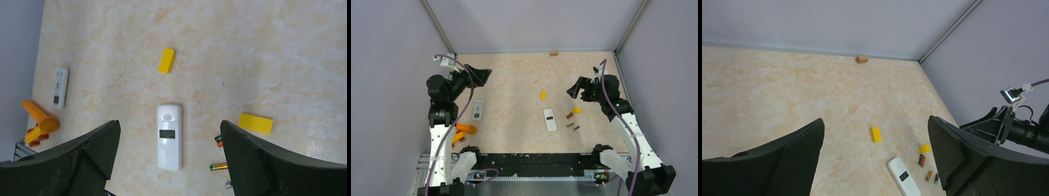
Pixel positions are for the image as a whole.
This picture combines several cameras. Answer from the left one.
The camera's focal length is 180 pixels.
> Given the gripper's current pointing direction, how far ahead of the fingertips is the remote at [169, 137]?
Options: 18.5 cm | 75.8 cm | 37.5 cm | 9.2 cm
9.2 cm
